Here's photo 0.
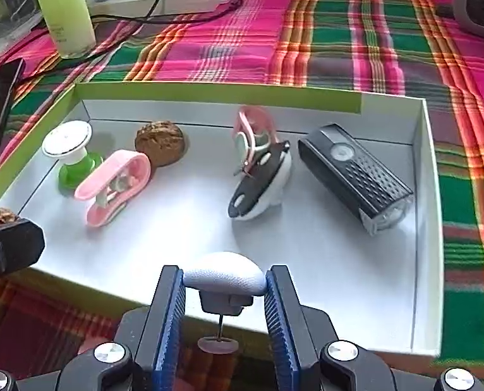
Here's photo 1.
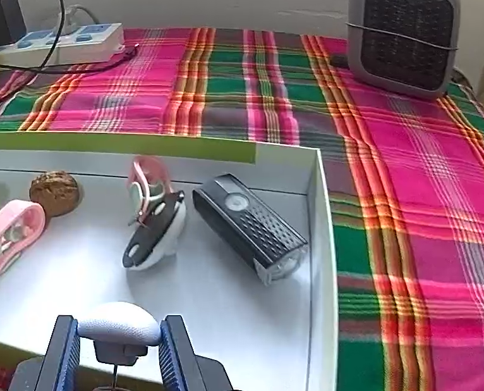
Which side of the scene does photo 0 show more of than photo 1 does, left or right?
left
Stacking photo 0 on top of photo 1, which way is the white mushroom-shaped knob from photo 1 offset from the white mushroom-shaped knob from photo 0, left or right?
left
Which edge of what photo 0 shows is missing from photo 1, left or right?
left
